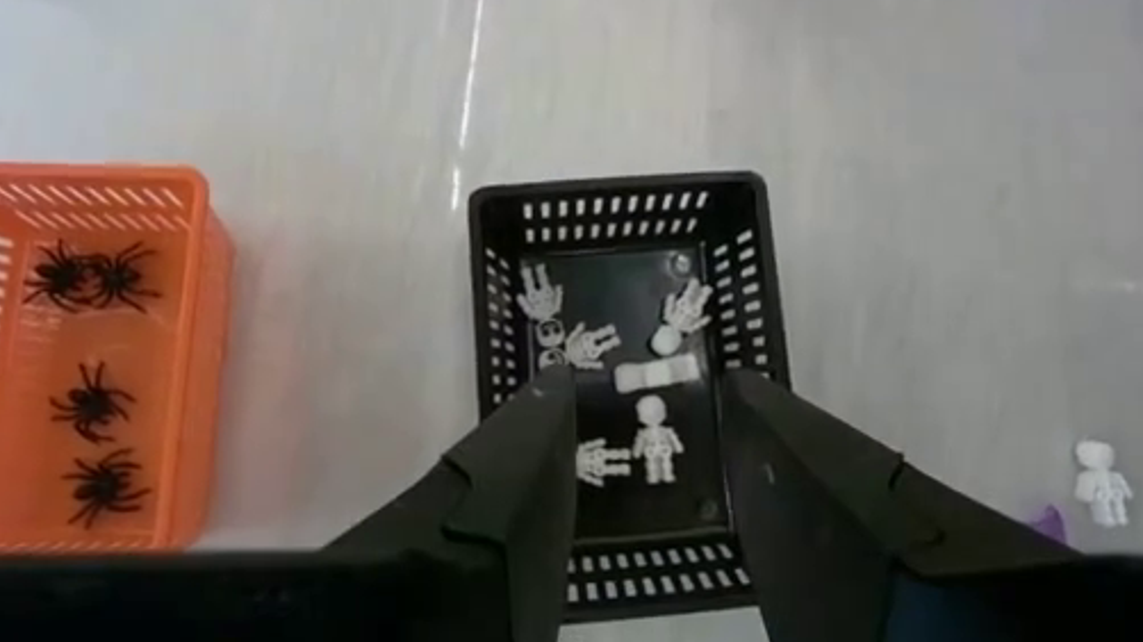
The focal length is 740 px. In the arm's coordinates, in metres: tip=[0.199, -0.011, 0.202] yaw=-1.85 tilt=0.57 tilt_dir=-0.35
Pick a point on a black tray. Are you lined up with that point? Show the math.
Black tray: pixel (625, 379)
Where the gripper would land: (588, 422)
Gap right in the picture: about 0.015 m
Gap up in the picture: about 0.018 m
Picture right, in the arm's axes = (cos(yaw), sin(yaw)) = (cos(-1.85), sin(-1.85)) = (-0.276, -0.961)
Picture up, in the arm's axes = (-sin(yaw), cos(yaw)) = (0.961, -0.276)
Move = gap right * picture right + gap up * picture up = 0.015 * (-0.276, -0.961) + 0.018 * (0.961, -0.276) = (0.013, -0.019) m
New position = tip + move = (0.199, -0.011) + (0.013, -0.019) = (0.212, -0.030) m
Distance to move = sqrt(0.013^2 + (-0.019)^2) = 0.023 m
Lined up (within 0.02 m)? 0.023 >= 0.02, so no
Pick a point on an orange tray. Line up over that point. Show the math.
Orange tray: pixel (44, 367)
Where the gripper would land: (588, 422)
Gap right in the picture: about -0.226 m
Gap up in the picture: about 0.022 m
Picture right, in the arm's axes = (cos(yaw), sin(yaw)) = (cos(-1.85), sin(-1.85)) = (-0.276, -0.961)
Picture up, in the arm's axes = (-sin(yaw), cos(yaw)) = (0.961, -0.276)
Move = gap right * picture right + gap up * picture up = -0.226 * (-0.276, -0.961) + 0.022 * (0.961, -0.276) = (0.084, 0.211) m
New position = tip + move = (0.199, -0.011) + (0.084, 0.211) = (0.283, 0.200) m
Distance to move = sqrt(0.084^2 + 0.211^2) = 0.227 m
Lined up to begin with (within 0.02 m)? 0.227 >= 0.02, so no
